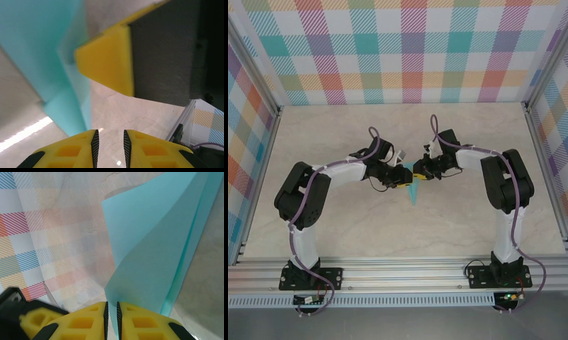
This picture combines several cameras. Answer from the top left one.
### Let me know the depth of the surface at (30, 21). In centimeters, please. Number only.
9.3

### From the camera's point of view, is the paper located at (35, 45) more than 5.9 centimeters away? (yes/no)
Yes

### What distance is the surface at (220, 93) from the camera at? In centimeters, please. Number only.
7.4

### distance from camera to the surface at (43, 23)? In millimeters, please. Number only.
99

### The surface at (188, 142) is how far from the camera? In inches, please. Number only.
26.9

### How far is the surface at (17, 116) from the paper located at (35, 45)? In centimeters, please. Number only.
5.2

